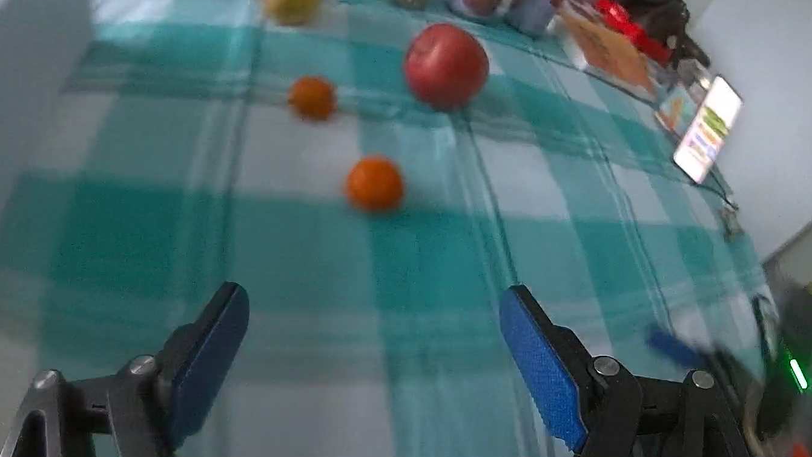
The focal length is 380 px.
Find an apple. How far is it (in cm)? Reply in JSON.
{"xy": [445, 64], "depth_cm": 25.7}
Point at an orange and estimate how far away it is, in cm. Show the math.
Position in the image: (375, 184)
Opposite edges: (346, 183), (403, 183)
Size in pixels = 403 - 346 = 57 px
Physical size ~ 3.2 cm
Depth = focal length * physical size / size in pixels = 380 * 3.2 / 57 = 21.3 cm
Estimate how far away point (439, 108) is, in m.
0.290
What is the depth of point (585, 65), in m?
0.448
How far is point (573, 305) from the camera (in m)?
0.220
